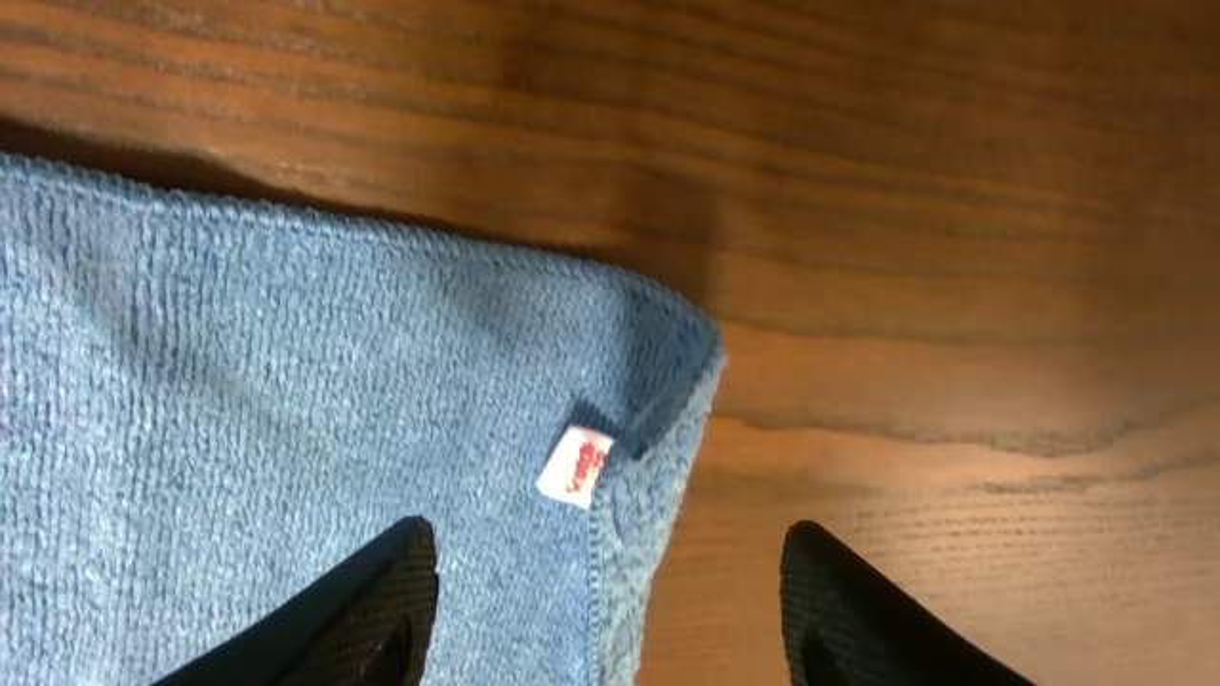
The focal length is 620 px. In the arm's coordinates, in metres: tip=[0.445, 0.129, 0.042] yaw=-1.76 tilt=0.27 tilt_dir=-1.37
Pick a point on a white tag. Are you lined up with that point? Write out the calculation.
White tag: pixel (576, 464)
Spot straight below the gripper: (549, 424)
Offset right in the picture ≈ 0.006 m
Offset up in the picture ≈ -0.010 m
Picture right, in the arm's axes = (cos(yaw), sin(yaw)) = (cos(-1.76), sin(-1.76)) = (-0.188, -0.982)
Picture up, in the arm's axes = (-sin(yaw), cos(yaw)) = (0.982, -0.188)
Move = offset right * picture right + offset up * picture up = 0.006 * (-0.188, -0.982) + (-0.010) * (0.982, -0.188) = (-0.011, -0.004) m
Target = tip + move = (0.445, 0.129) + (-0.011, -0.004) = (0.434, 0.125) m
Length of the move = sqrt((-0.011)^2 + (-0.004)^2) = 0.012 m
Lined up (within 0.02 m)? 0.012 < 0.02, so yes
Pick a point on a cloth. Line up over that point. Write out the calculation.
Cloth: pixel (288, 343)
Spot straight below the gripper: (549, 424)
Offset right in the picture ≈ -0.051 m
Offset up in the picture ≈ 0.024 m
Picture right, in the arm's axes = (cos(yaw), sin(yaw)) = (cos(-1.76), sin(-1.76)) = (-0.188, -0.982)
Picture up, in the arm's axes = (-sin(yaw), cos(yaw)) = (0.982, -0.188)
Move = offset right * picture right + offset up * picture up = -0.051 * (-0.188, -0.982) + 0.024 * (0.982, -0.188) = (0.033, 0.046) m
Target = tip + move = (0.445, 0.129) + (0.033, 0.046) = (0.478, 0.175) m
Length of the move = sqrt(0.033^2 + 0.046^2) = 0.057 m
Already lined up (within 0.02 m)? 0.057 >= 0.02, so no
